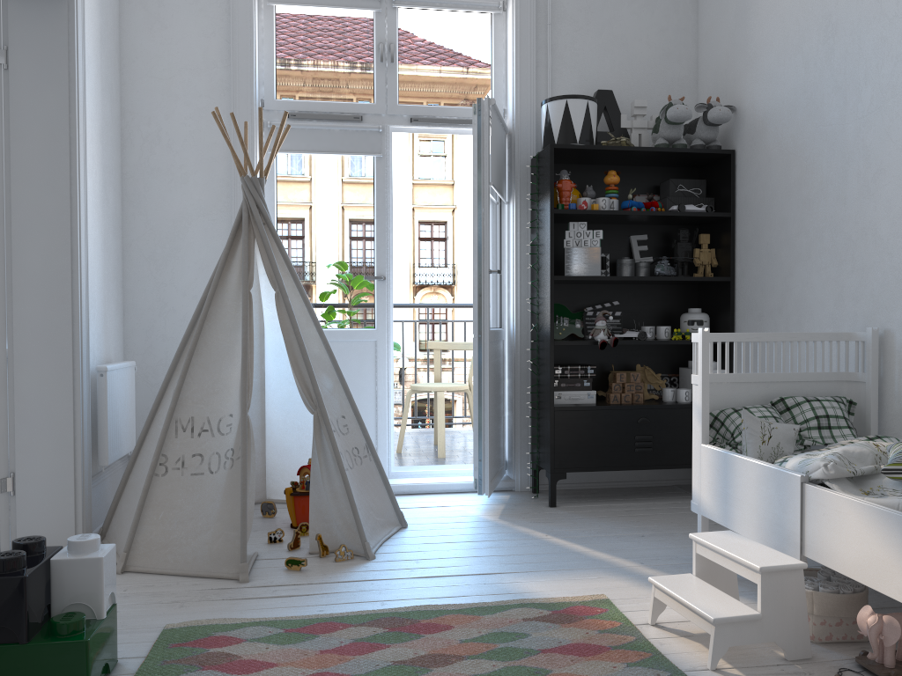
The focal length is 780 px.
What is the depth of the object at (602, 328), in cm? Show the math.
Edges: (599, 311), (612, 346)
Actual span ≈ 17.7 cm
Apparent span = sqrt((612 - 599)^2 + (346 - 311)^2) = 37 px
Depth = focal length * actual span / apparent span = 780 * 17.7 / 37 = 373.1 cm
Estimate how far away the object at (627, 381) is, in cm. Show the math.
Edges: (598, 393), (662, 380)
Actual span ≈ 32.6 cm
Apparent span = sqrt((662 - 598)^2 + (393 - 380)^2) = 65 px
Depth = focal length * actual span / apparent span = 780 * 32.6 / 65 = 391.2 cm
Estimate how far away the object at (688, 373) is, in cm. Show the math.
Edges: (678, 390), (716, 362)
Actual span ≈ 23.6 cm
Apparent span = sqrt((716 - 678)^2 + (390 - 362)^2) = 47 px
Depth = focal length * actual span / apparent span = 780 * 23.6 / 47 = 391.7 cm
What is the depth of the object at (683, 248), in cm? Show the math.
Edges: (687, 227), (679, 276)
Actual span ≈ 24.3 cm
Apparent span = sqrt((687 - 679)^2 + (276 - 227)^2) = 50 px
Depth = focal length * actual span / apparent span = 780 * 24.3 / 50 = 379.1 cm
